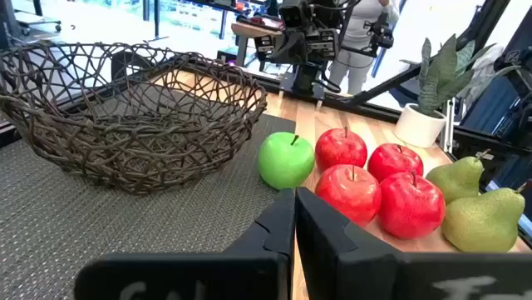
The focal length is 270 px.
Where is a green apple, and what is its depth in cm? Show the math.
Position in the image: (287, 151)
Opposite edges: (258, 160), (313, 160)
Apparent size = 313 − 258 = 55 px
Real size ≈ 7.4 cm
Depth = focal length × real size / apparent size = 270 × 7.4 / 55 = 36.3 cm
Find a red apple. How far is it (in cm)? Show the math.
Position in the image: (347, 188)
Opposite edges: (325, 171), (377, 210)
Apparent size = √((377 − 325)² + (210 − 171)²) = 65 px
Real size ≈ 7.4 cm
Depth = focal length × real size / apparent size = 270 × 7.4 / 65 = 30.7 cm
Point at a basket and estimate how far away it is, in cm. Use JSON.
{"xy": [137, 113], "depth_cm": 46.8}
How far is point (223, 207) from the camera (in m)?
0.328
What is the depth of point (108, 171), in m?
0.262
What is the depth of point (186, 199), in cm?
32.6
